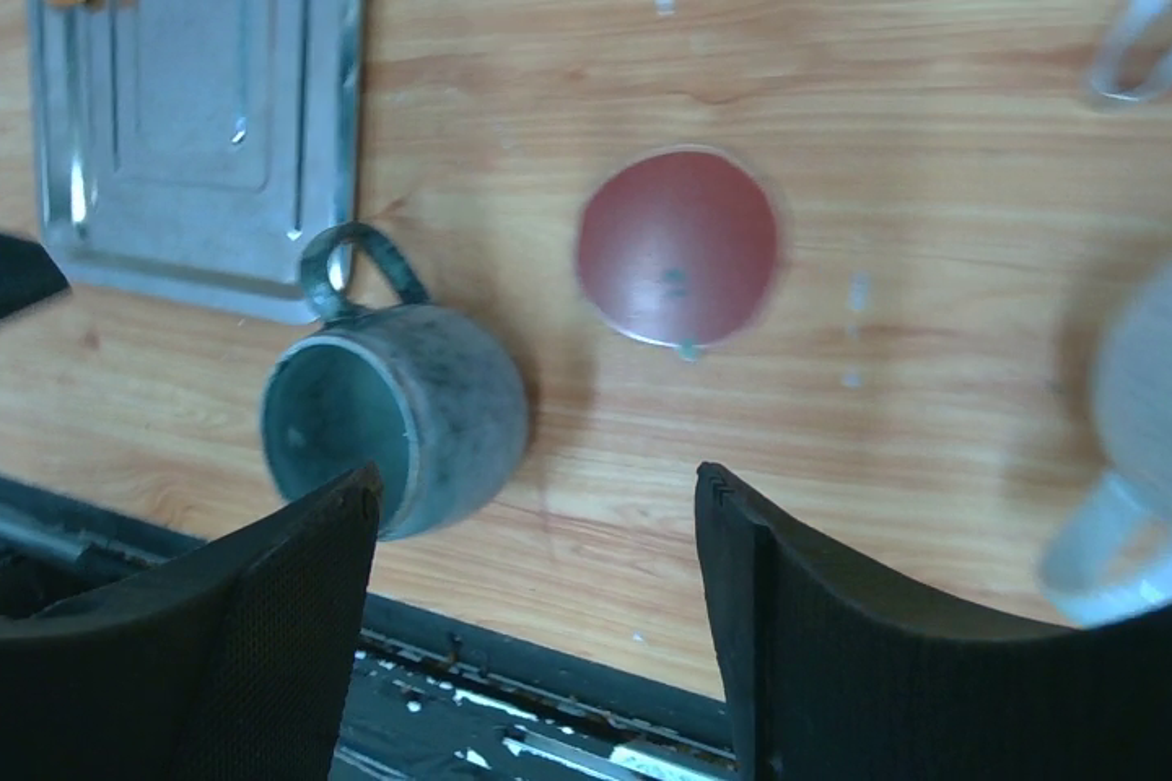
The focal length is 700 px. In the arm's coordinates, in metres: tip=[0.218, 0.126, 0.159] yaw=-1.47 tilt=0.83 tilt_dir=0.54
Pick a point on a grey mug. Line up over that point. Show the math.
Grey mug: pixel (433, 365)
Spot straight below the gripper: (715, 389)
Offset right in the image ≈ -0.087 m
Offset up in the image ≈ 0.013 m
Image right, in the arm's axes = (cos(yaw), sin(yaw)) = (cos(-1.47), sin(-1.47)) = (0.101, -0.995)
Image up, in the arm's axes = (-sin(yaw), cos(yaw)) = (0.995, 0.101)
Move = offset right × image right + offset up × image up = -0.087 × (0.101, -0.995) + 0.013 × (0.995, 0.101) = (0.004, 0.088) m
New position = tip + move = (0.218, 0.126) + (0.004, 0.088) = (0.222, 0.214) m
Length of the move = √(0.004² + 0.088²) = 0.088 m
Lined up before moving (within 0.02 m)? 0.088 ≥ 0.02, so no
